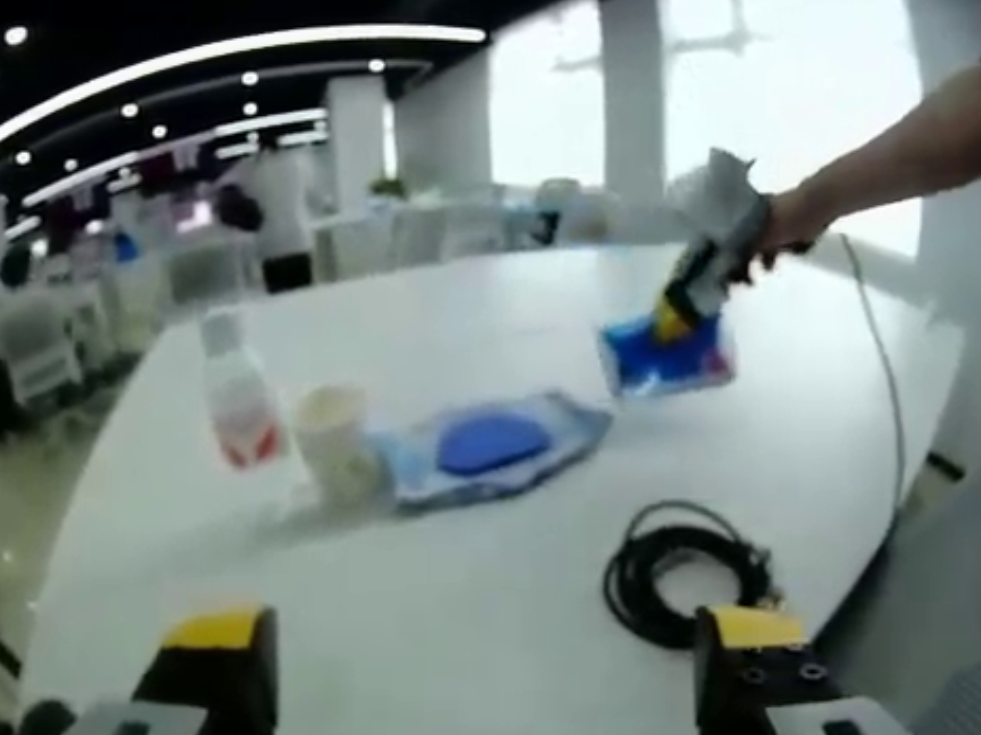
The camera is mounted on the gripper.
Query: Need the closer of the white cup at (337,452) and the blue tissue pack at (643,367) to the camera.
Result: white cup
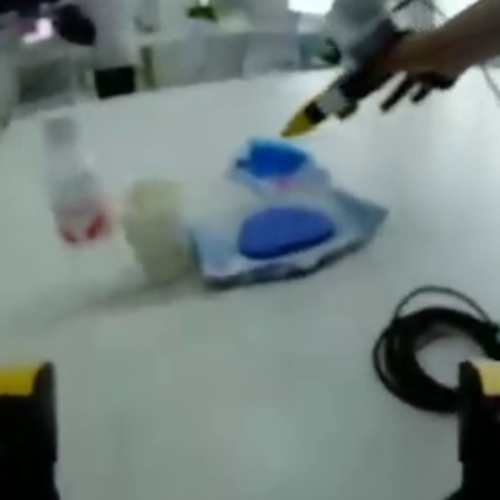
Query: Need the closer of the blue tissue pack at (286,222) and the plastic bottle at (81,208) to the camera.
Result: plastic bottle
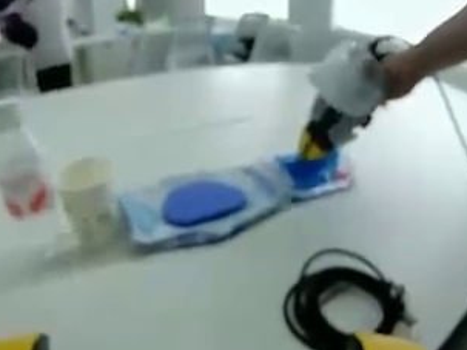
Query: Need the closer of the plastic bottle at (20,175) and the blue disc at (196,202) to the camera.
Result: plastic bottle
